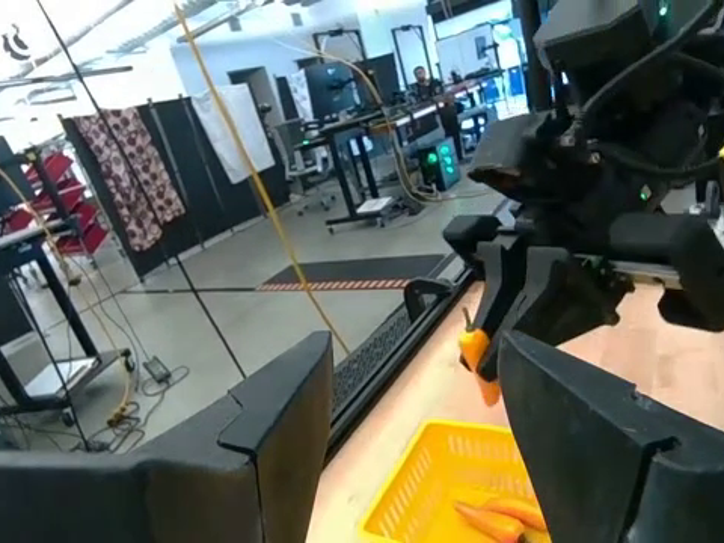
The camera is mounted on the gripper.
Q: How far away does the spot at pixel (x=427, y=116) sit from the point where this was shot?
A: 494.1 cm.
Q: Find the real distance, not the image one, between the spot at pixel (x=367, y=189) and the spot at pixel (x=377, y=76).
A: 106.5 cm.
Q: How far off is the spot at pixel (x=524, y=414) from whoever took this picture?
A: 9.2 cm.
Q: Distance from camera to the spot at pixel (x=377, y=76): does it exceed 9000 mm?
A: No.
